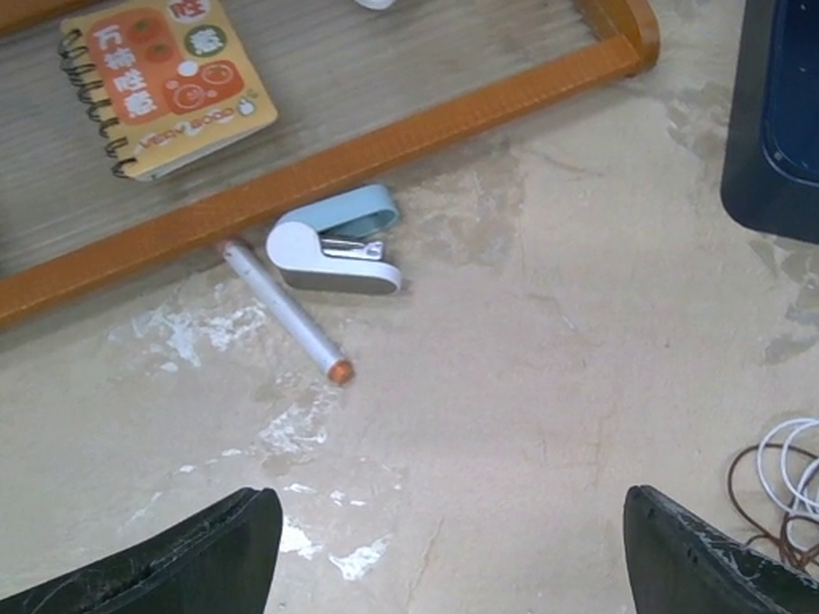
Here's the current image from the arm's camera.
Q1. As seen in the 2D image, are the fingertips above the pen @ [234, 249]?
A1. no

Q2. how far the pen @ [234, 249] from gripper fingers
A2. around 25.1 cm

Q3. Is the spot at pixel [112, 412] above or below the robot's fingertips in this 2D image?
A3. above

